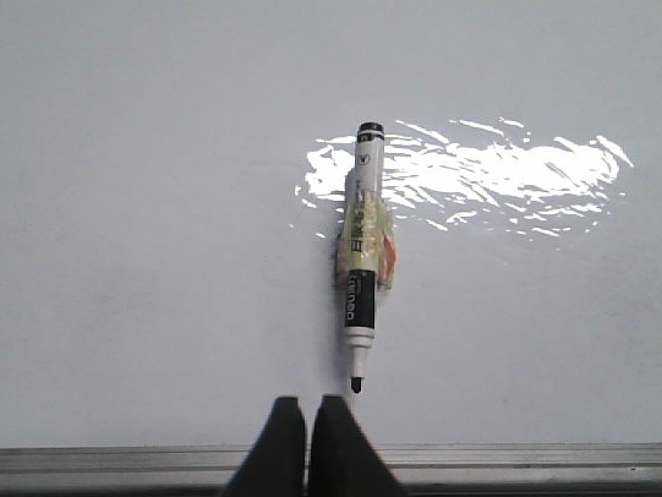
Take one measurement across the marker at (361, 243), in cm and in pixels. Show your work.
Real size ≈ 13.6 cm
Edges: (356, 392), (366, 123)
Apparent size = √((366 - 356)² + (392 - 123)²) = 269 px
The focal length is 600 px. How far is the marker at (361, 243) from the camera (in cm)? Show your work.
Depth = focal length × real size / apparent size = 600 × 13.6 / 269 = 30.3 cm
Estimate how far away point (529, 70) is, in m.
0.365
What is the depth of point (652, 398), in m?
0.303
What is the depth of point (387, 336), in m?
0.304
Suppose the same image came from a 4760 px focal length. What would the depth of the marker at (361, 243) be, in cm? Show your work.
Depth = focal length × real size / apparent size = 4760 × 13.6 / 269 = 240.7 cm
